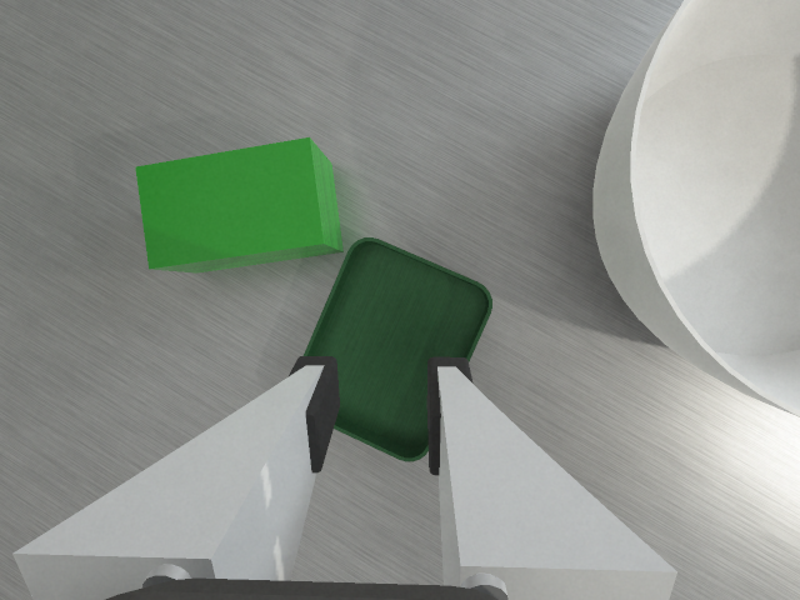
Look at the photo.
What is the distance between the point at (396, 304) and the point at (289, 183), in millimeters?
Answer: 73 millimeters
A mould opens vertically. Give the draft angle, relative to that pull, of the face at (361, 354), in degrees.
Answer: 90°
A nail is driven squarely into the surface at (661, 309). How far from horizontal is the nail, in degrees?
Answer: 2°
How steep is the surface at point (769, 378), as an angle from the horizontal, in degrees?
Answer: 74°
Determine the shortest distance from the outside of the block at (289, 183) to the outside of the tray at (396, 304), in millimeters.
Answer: 5 millimeters
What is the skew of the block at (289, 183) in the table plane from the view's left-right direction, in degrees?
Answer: 8°
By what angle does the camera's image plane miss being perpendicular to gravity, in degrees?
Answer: 5°
